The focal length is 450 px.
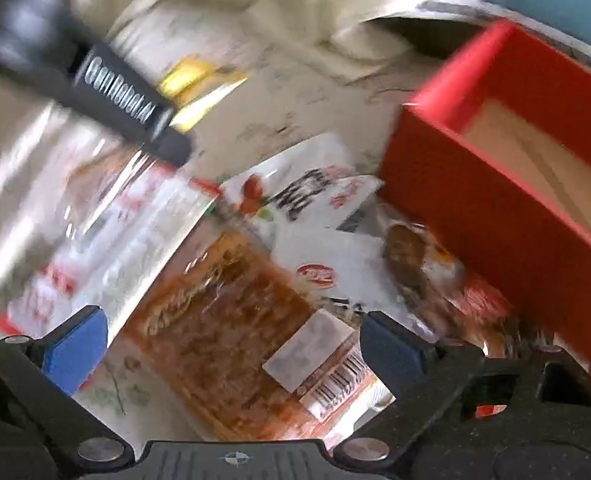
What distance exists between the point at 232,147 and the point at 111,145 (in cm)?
7.8

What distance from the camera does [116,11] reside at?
14.84 inches

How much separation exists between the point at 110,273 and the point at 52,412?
6.84 inches

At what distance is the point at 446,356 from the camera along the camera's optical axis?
9.1 cm

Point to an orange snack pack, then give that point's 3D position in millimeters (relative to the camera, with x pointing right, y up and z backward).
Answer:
[238, 342], at (-24, -44, -188)

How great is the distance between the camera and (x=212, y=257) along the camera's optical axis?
21.8 cm

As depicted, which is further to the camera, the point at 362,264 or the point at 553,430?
the point at 362,264

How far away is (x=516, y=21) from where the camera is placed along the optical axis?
0.972ft

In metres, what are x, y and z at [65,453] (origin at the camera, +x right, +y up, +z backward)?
(-0.031, -0.031, -0.053)

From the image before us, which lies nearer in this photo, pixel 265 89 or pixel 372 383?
pixel 372 383

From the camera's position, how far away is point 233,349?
187 millimetres

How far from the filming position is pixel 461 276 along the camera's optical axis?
9.26 inches

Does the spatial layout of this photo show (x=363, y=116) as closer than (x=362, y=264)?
No

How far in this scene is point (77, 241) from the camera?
0.753 ft

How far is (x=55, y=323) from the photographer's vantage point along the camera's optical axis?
0.674 ft

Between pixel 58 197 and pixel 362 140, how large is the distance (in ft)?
0.65

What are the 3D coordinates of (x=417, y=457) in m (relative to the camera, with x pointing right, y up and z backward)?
(0.018, -0.031, -0.058)
